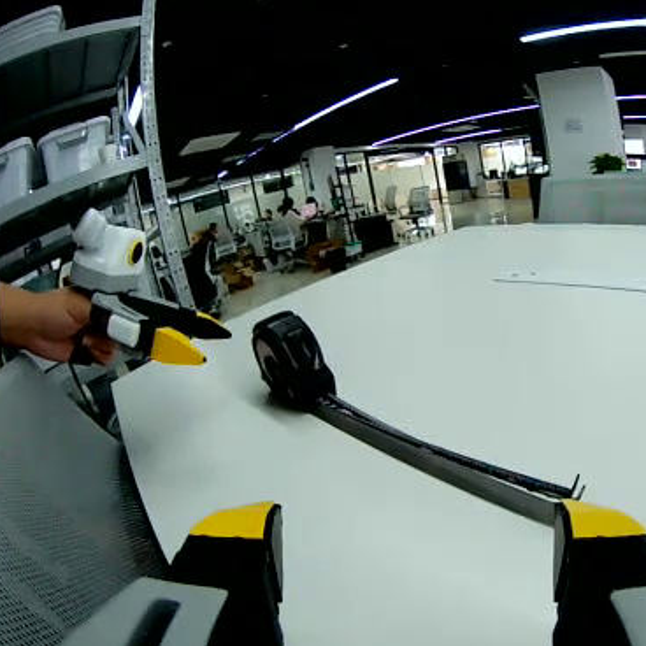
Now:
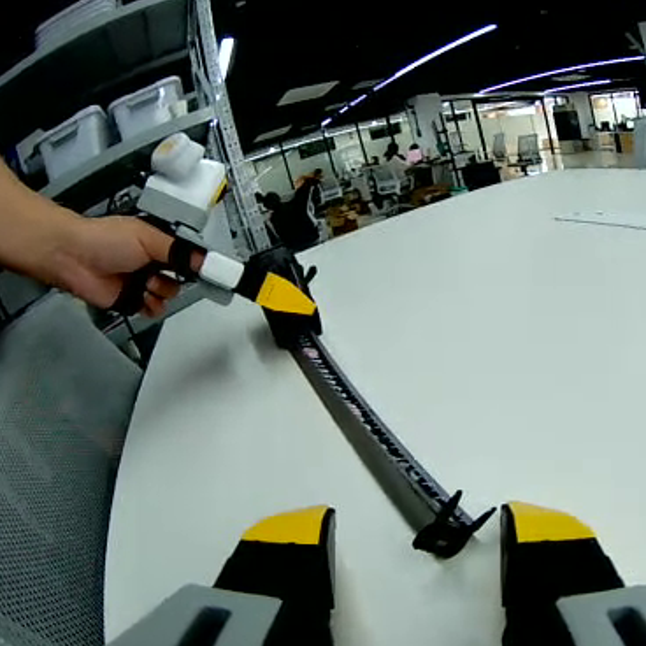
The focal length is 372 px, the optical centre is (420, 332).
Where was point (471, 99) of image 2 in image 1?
[363, 151]
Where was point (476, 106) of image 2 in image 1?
[368, 158]
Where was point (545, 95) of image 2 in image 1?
[435, 146]
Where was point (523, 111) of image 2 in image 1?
[413, 162]
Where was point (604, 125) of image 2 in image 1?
[493, 173]
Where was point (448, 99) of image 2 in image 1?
[341, 151]
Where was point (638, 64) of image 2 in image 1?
[531, 112]
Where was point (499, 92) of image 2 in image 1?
[392, 144]
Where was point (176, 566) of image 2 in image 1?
[324, 621]
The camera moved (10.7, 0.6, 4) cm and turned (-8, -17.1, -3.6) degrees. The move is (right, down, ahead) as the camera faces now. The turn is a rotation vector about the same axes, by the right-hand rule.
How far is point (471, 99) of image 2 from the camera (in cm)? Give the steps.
Match in image 1: (363, 151)
Lens distortion: too large to triangulate
Estimated depth ≈ 507.2 cm
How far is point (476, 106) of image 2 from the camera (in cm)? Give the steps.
Match in image 1: (368, 158)
Lens distortion: too large to triangulate
Estimated depth ≈ 513.0 cm
